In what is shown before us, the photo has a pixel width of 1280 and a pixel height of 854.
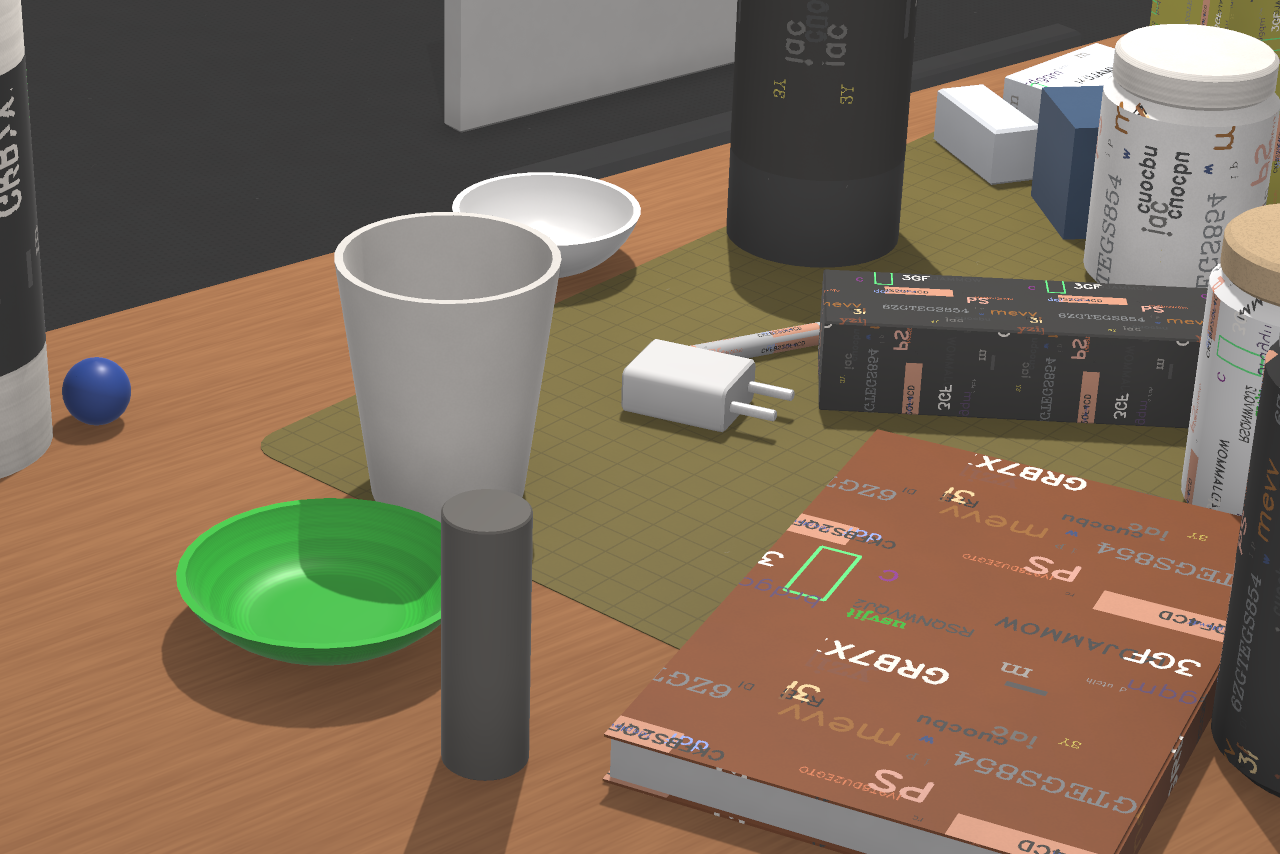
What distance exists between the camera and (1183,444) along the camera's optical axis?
1.06 metres

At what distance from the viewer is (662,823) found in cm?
82.7

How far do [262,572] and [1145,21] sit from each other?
2.91 meters

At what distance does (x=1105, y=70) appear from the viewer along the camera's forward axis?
134.4 cm

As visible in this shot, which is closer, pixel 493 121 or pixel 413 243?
pixel 413 243

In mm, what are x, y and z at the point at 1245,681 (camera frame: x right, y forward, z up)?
(183, 840, -77)

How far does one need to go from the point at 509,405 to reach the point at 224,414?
0.473 feet

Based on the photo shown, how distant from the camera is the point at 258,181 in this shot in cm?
308.8

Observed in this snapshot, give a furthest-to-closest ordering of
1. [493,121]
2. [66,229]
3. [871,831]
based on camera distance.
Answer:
[493,121] → [66,229] → [871,831]

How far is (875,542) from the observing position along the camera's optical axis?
37.25 inches

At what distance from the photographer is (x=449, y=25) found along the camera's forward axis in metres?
3.19

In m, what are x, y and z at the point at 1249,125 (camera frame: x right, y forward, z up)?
(0.247, 1.124, 0.122)

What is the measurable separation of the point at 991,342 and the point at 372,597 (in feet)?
0.89

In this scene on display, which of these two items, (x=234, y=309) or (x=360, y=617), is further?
(x=234, y=309)

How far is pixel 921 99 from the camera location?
1.38 meters

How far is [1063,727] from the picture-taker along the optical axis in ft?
2.78

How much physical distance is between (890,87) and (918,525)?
273mm

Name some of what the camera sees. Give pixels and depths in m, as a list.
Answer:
- cup (446,355): 0.941 m
- cylinder (486,633): 0.819 m
